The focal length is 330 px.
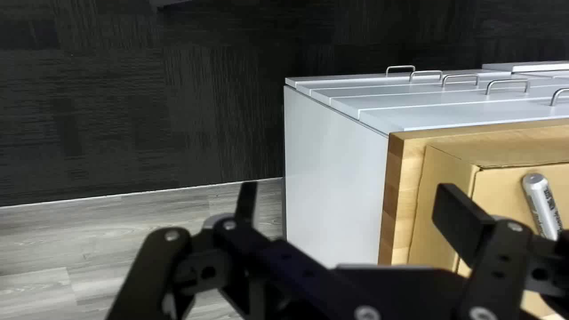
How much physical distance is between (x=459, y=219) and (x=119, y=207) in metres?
1.300

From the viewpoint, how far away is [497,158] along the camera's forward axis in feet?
1.129

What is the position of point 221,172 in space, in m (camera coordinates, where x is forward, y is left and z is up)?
(1.272, 0.254, -0.046)

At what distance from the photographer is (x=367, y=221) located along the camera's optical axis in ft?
1.885

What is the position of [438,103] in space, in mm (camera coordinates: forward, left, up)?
(617, -288, 109)

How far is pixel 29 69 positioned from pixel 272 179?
0.887 metres

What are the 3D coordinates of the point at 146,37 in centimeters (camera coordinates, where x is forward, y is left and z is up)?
(106.9, 45.8, 40.6)

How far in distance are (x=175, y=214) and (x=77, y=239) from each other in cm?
36.5

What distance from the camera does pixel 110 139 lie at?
1141 millimetres

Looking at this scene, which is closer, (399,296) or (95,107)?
(399,296)

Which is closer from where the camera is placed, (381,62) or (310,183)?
(310,183)

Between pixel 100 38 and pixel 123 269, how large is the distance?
87.0 cm

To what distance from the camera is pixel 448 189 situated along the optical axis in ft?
0.485

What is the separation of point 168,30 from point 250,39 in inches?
10.78

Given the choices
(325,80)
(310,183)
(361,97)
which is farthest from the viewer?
(325,80)

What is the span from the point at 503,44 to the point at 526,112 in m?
1.099

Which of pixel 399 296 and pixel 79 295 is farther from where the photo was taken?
pixel 79 295

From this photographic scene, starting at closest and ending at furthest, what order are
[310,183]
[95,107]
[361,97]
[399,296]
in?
1. [399,296]
2. [361,97]
3. [310,183]
4. [95,107]

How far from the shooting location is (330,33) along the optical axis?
120.2 centimetres

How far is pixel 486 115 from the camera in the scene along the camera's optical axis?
50.8cm

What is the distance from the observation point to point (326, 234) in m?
0.810

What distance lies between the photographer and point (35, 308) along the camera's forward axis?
1274 mm

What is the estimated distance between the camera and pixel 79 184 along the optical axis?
3.818 feet
